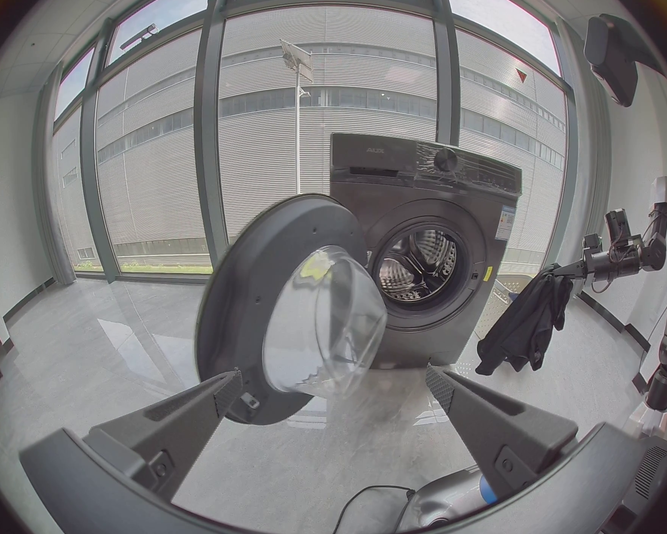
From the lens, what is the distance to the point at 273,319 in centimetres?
24.5

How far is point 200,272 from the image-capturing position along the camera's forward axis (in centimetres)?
145.9

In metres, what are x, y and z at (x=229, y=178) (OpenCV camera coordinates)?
(-0.694, -0.604, 1.161)

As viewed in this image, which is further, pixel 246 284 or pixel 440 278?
pixel 440 278

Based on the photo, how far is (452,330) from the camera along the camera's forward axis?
66.2cm

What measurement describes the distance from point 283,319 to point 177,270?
1.783 m

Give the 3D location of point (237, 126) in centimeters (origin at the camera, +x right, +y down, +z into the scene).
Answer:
(-60.6, -90.8, 101.8)

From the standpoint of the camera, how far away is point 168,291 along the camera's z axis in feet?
4.201

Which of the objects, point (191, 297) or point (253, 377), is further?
point (191, 297)

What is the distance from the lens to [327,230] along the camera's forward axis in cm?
31.1

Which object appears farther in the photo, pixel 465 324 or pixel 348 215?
pixel 465 324

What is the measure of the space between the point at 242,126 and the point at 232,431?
1571 millimetres

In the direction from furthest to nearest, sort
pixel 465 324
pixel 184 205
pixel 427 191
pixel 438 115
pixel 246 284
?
pixel 184 205 > pixel 438 115 > pixel 465 324 > pixel 427 191 > pixel 246 284

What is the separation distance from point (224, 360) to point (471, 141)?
1.622 metres

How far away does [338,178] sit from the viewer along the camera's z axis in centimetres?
46.5

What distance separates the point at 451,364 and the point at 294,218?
3.054 ft

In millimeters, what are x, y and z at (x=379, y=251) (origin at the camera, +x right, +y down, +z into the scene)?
(131, -44, 550)

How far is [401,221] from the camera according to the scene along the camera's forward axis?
51.1 cm

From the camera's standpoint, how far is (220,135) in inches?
40.61

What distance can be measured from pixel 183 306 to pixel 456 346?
1.617 m

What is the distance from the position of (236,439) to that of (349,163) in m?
0.886

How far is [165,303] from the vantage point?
1149mm

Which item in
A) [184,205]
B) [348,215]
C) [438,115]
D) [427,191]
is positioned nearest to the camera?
[348,215]
